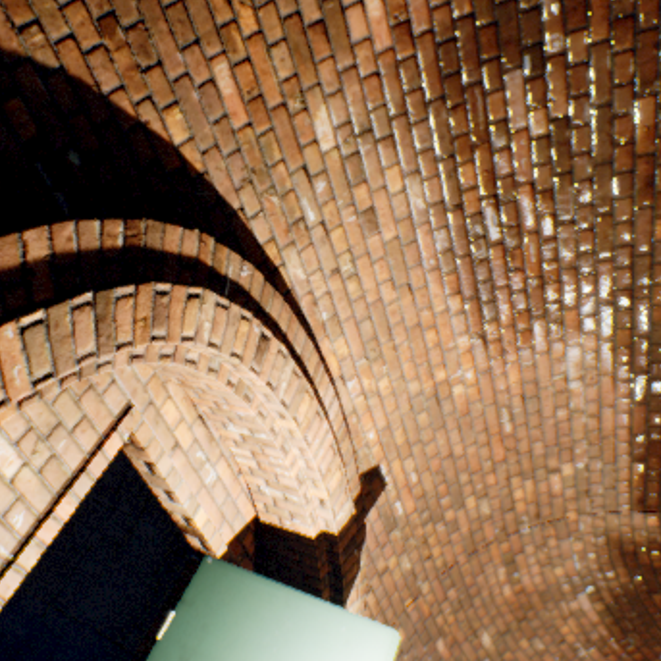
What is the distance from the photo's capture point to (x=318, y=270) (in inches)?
123

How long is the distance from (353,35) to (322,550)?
2.67 m

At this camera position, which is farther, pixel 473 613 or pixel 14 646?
pixel 473 613

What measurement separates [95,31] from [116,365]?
1144 mm

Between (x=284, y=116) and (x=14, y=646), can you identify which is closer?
(x=284, y=116)

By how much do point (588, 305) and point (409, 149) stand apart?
62.9 inches

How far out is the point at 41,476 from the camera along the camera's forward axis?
7.45 feet

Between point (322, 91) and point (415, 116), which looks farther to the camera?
point (415, 116)

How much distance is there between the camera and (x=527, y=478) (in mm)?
4968

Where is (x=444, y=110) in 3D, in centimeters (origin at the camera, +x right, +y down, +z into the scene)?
(52, -106, 298)

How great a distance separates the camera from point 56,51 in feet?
6.06

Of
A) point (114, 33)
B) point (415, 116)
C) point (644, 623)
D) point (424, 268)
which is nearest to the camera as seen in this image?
point (114, 33)

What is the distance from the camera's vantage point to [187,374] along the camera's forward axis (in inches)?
102

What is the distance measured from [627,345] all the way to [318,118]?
2530 millimetres

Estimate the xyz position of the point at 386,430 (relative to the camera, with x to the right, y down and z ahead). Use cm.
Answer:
(31, 61, 403)

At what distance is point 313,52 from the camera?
2556 mm

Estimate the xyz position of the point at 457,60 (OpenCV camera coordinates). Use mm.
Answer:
(562, -1243, 2844)

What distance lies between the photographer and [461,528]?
507 centimetres

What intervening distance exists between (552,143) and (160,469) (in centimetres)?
248

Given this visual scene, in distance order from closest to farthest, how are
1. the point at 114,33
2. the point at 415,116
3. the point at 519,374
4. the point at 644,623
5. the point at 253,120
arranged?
the point at 114,33 → the point at 253,120 → the point at 415,116 → the point at 519,374 → the point at 644,623

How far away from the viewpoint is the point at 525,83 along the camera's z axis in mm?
2981

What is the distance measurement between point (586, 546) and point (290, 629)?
3.51 meters

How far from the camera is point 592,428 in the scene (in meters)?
4.67
